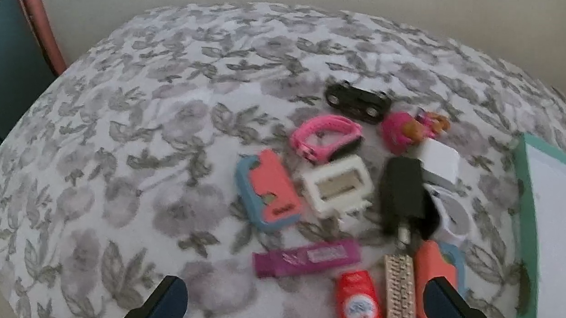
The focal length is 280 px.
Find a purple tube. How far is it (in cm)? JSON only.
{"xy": [307, 259], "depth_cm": 20.5}
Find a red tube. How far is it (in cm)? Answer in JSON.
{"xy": [360, 312], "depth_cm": 17.6}
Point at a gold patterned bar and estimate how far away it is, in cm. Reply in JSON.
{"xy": [401, 307], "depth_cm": 18.1}
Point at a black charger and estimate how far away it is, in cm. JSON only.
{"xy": [405, 196], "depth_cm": 20.1}
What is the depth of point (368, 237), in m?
0.23
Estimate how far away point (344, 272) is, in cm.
21.0
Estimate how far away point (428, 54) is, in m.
0.38
